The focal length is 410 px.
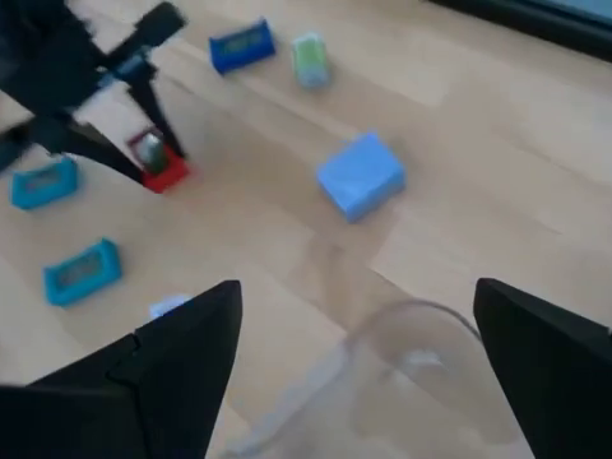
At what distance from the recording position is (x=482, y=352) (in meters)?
0.266

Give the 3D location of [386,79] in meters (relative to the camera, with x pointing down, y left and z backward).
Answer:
(-0.132, -0.072, -0.361)

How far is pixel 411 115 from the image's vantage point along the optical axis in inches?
13.47

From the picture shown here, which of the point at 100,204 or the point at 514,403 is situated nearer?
the point at 514,403

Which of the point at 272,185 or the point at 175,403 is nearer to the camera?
the point at 175,403

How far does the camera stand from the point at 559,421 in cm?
7.4

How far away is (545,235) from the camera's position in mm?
280

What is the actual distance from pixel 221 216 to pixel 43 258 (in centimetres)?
18.0

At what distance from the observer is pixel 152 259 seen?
363 mm

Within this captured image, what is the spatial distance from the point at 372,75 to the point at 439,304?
20.8cm

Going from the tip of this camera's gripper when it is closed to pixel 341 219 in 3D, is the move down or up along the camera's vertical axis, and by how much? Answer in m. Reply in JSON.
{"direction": "up", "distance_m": 0.025}

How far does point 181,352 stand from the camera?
0.239 feet

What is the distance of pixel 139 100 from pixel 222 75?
12.2cm

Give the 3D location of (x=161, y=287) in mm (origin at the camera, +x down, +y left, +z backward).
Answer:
(48, 120, -350)

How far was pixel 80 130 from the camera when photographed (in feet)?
1.024

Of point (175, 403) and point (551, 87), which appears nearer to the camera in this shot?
point (175, 403)

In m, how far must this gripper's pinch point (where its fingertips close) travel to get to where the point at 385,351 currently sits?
0.191

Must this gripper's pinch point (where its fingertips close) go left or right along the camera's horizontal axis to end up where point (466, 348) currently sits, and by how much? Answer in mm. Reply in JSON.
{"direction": "right", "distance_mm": 91}

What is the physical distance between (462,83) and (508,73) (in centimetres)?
3.7

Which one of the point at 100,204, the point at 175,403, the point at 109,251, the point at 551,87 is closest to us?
the point at 175,403

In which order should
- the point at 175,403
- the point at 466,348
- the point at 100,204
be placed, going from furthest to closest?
the point at 100,204
the point at 466,348
the point at 175,403

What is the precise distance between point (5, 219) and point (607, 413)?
1.658 ft

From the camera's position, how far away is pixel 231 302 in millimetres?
97

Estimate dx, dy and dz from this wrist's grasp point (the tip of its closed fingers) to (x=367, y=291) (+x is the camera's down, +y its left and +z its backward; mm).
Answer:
(27, -30, -193)

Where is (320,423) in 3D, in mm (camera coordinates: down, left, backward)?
(131, -10, -279)

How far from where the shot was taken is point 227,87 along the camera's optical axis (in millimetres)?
408
